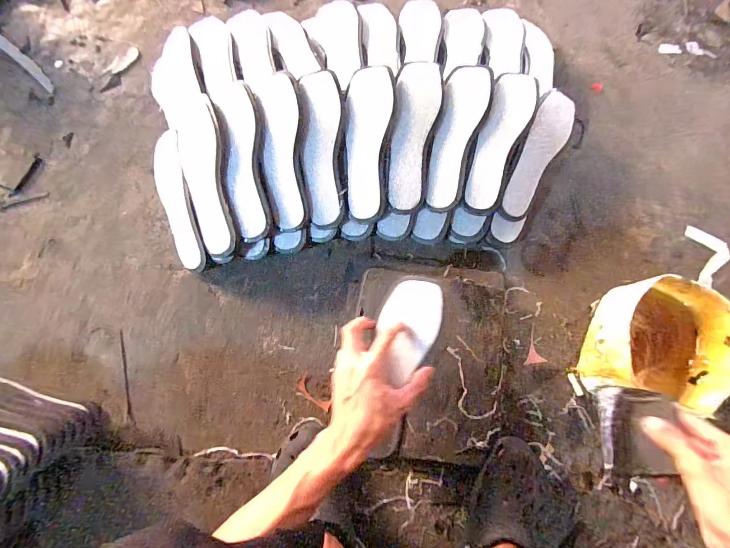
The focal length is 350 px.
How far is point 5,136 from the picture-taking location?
2.253ft

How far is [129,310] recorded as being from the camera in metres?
0.611

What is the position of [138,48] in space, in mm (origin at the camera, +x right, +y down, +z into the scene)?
(-497, -493, 758)

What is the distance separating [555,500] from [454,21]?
2.817 ft

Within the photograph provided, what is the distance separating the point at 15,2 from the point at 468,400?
4.222ft

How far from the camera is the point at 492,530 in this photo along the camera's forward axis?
0.498 m

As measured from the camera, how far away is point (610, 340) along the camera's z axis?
0.499 metres

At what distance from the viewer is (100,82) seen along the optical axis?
728 mm

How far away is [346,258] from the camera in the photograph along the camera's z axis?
60.8 centimetres

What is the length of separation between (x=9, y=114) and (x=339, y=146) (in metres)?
0.701

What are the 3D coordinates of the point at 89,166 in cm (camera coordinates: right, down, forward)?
(-54.8, -21.5, 68.9)

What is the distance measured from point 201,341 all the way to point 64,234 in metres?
0.353

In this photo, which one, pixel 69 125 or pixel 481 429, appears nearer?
pixel 481 429

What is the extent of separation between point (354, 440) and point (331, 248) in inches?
12.42

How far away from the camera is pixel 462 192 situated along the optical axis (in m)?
0.577

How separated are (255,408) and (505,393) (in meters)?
0.411

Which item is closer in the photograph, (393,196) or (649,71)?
(393,196)

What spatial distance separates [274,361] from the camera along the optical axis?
23.20 inches

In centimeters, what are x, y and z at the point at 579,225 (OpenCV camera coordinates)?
(39.3, -8.8, 63.5)

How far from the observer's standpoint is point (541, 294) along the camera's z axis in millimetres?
616

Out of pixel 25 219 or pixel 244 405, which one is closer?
pixel 244 405
